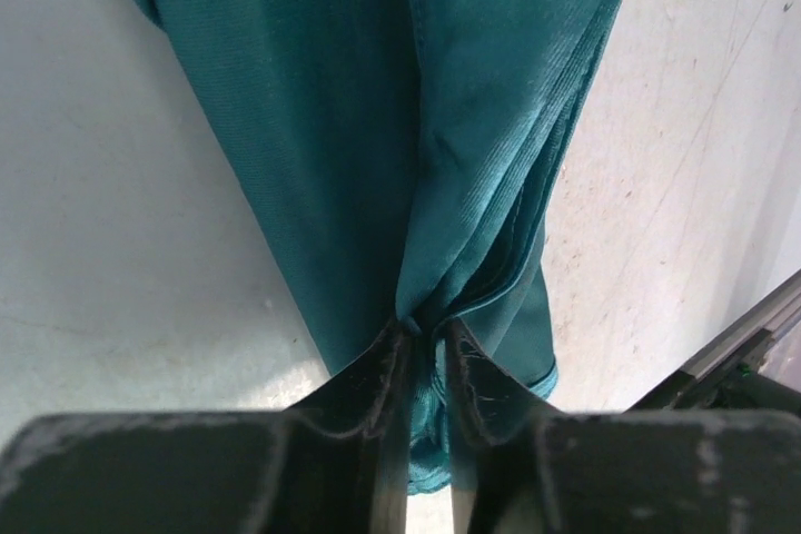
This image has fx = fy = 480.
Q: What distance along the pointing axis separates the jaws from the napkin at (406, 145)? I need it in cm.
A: 3.4
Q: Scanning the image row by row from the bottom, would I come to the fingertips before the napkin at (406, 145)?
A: yes
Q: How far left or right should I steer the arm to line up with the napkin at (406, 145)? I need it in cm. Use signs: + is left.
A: 0.6
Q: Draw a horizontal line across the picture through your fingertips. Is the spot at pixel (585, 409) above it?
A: no
